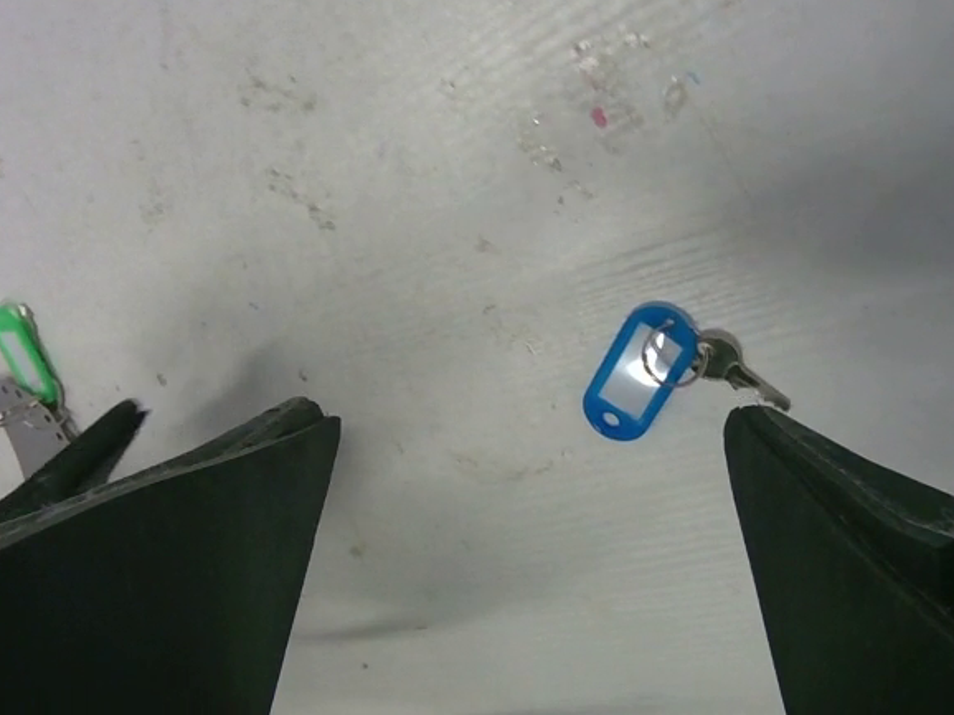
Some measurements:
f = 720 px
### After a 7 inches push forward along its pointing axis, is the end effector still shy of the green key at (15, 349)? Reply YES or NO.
NO.

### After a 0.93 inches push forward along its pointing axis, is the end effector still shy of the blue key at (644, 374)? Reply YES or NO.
YES.

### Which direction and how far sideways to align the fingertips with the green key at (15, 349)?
Left 234 millimetres.

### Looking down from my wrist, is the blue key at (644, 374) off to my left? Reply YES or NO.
NO.

